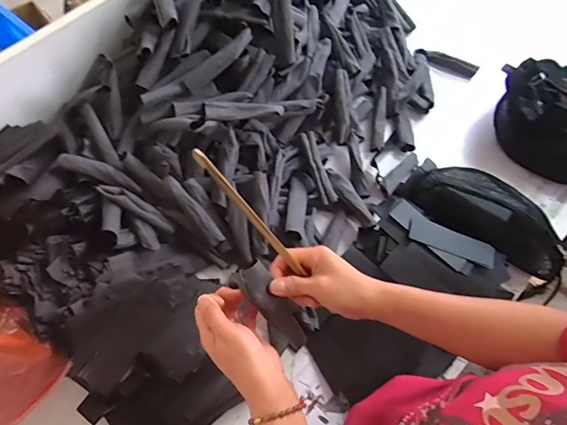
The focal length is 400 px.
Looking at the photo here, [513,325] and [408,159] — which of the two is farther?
[408,159]

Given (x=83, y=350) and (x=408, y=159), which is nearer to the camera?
(x=83, y=350)

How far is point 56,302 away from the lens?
610 millimetres

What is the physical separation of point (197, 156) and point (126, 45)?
0.536 metres

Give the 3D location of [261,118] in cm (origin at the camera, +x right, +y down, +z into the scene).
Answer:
(-4.2, -17.9, 76.3)

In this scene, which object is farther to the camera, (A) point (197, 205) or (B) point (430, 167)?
(B) point (430, 167)

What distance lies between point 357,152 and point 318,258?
453 mm

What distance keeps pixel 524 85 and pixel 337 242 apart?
513mm

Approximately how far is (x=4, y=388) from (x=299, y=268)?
478mm

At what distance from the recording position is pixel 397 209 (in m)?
0.767

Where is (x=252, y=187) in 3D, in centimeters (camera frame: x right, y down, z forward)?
(-5.8, -4.7, 74.5)

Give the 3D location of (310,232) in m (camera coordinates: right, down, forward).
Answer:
(0.051, 0.039, 0.789)

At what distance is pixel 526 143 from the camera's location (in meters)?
0.918

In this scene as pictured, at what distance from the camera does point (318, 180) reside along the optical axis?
818mm

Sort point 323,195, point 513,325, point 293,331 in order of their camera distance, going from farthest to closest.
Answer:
point 323,195 → point 293,331 → point 513,325

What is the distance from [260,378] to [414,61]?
84.7 centimetres

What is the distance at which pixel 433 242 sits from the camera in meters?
0.751

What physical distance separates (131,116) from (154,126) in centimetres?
7.8

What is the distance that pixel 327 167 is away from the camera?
0.867m

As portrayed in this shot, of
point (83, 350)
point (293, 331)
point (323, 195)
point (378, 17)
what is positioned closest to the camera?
point (293, 331)

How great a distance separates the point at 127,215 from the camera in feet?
2.268

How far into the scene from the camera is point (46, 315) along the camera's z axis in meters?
0.597

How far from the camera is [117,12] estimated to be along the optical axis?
0.757m
